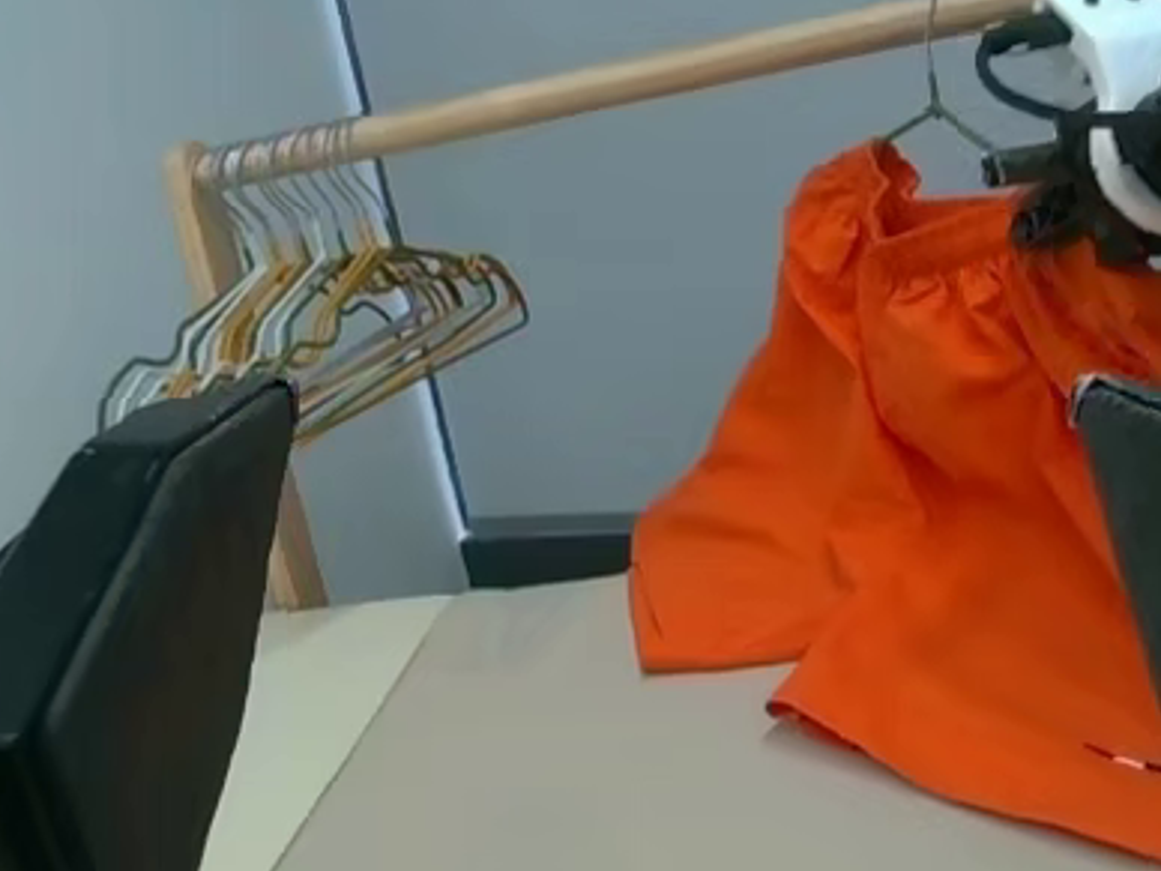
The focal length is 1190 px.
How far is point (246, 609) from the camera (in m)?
0.088
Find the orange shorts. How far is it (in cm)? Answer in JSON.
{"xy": [884, 522], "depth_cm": 61.1}
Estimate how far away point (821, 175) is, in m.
0.628
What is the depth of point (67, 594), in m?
0.066
